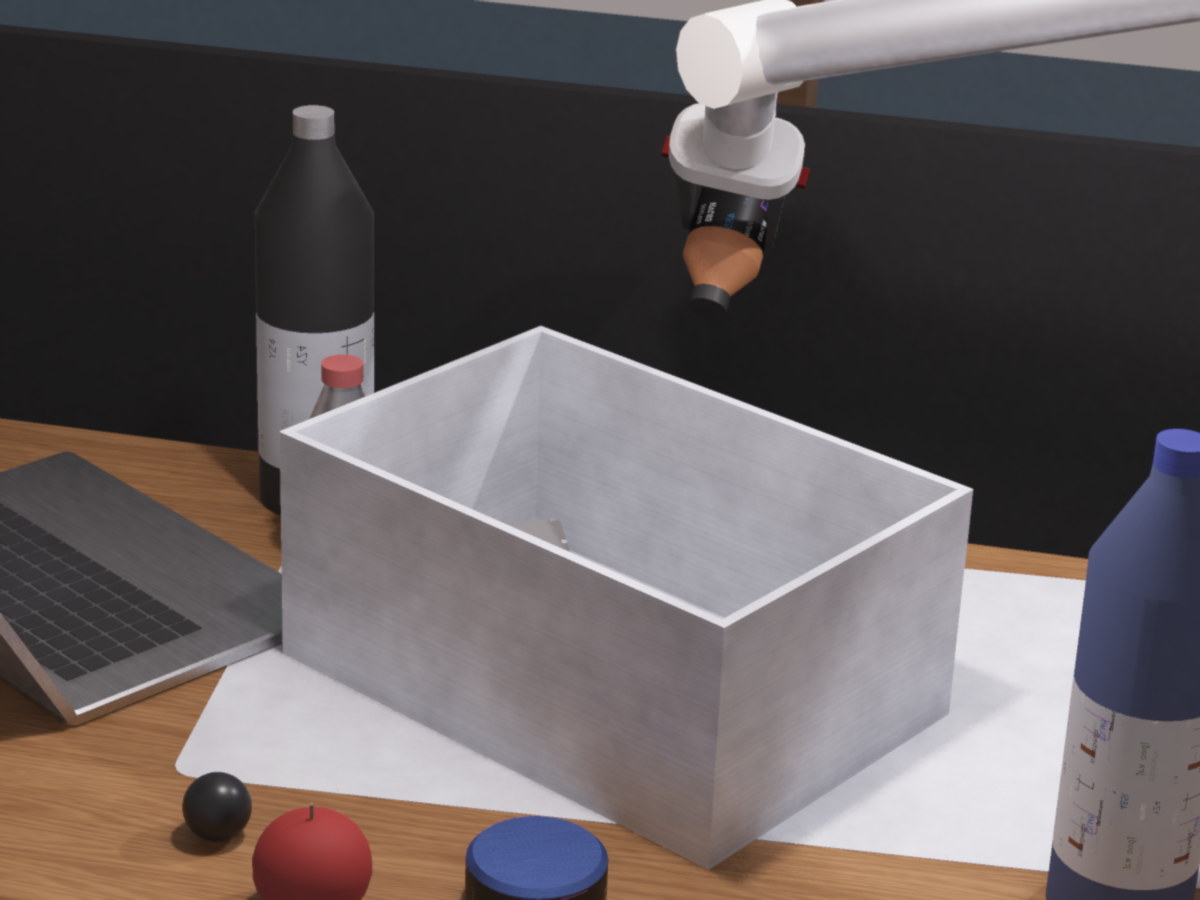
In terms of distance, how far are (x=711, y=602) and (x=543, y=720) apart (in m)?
0.26

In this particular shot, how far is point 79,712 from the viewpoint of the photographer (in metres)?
1.80

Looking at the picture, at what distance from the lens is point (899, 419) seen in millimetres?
2309

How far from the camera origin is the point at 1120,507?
2.30 meters

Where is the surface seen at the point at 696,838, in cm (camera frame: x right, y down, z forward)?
(5.9, 23.8, 167.8)

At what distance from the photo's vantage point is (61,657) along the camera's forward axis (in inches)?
73.15

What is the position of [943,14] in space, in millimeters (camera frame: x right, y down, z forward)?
(224, -285, 1789)

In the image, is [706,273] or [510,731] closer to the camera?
[510,731]

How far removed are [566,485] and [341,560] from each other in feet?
0.84

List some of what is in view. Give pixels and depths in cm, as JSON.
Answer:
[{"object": "bottle", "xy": [308, 284], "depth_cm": 200.1}, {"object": "can", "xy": [536, 862], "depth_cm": 161.9}]

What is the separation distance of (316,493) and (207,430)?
657 millimetres

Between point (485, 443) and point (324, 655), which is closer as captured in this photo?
point (324, 655)

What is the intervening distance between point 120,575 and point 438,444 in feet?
0.82

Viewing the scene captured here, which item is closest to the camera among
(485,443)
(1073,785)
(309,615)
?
(1073,785)

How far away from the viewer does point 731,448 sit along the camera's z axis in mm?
1909

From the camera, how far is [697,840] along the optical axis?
1678 mm

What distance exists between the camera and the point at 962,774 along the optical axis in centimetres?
179.0

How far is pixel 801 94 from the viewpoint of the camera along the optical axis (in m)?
3.91
